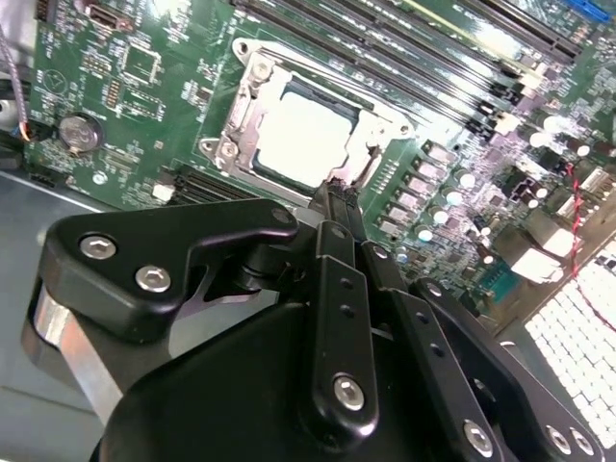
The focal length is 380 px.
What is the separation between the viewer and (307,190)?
0.22 metres

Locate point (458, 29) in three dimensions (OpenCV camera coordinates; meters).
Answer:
(0.073, -0.096, 0.181)

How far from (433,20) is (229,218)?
0.15m

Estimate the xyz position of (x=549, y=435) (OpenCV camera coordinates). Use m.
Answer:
(0.050, 0.043, 0.078)

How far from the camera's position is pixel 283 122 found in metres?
0.20

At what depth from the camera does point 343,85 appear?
17.8 centimetres

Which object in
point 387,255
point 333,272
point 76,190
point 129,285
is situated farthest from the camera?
point 76,190

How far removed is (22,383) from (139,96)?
0.470 ft

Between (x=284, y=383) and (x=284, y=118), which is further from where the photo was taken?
(x=284, y=118)

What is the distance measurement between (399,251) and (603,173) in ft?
0.38

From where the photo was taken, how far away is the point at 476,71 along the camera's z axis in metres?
0.19

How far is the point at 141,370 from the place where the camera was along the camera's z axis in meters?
0.07

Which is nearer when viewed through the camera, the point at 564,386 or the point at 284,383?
the point at 284,383

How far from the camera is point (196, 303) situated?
0.316ft

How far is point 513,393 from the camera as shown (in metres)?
0.09

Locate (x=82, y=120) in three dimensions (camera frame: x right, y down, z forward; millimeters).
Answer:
(-121, -58, 203)

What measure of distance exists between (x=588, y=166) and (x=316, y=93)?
0.507ft

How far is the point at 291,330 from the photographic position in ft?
0.27

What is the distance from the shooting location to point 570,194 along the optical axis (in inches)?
8.29

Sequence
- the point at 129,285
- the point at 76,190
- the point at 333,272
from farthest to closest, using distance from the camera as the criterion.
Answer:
the point at 76,190, the point at 333,272, the point at 129,285

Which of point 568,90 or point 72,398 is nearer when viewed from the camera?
point 72,398

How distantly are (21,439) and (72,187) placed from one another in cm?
14.8

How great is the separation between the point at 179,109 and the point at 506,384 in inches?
7.59
